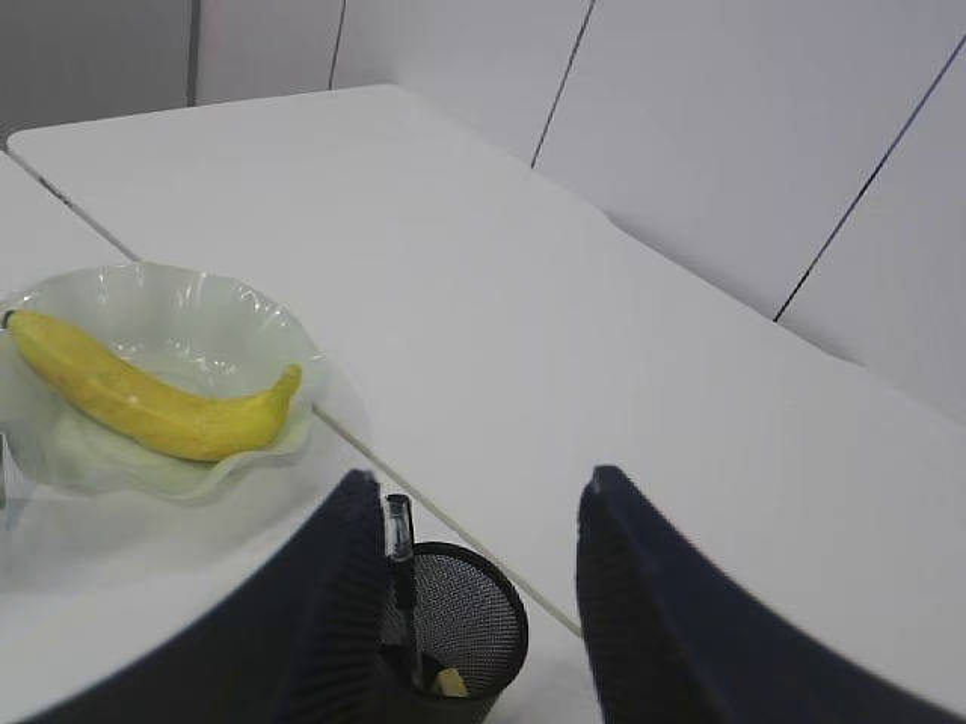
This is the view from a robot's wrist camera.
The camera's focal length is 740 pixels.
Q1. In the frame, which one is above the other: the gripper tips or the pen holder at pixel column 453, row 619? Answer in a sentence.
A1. In the frame, the gripper tips are above the pen holder at pixel column 453, row 619.

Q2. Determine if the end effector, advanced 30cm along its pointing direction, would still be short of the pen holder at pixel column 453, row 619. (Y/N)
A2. N

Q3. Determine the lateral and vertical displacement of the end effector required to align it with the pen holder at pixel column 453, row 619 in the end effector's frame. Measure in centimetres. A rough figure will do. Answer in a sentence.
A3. The end effector points straight at the pen holder at pixel column 453, row 619 after shifting 1cm left and 24cm down.

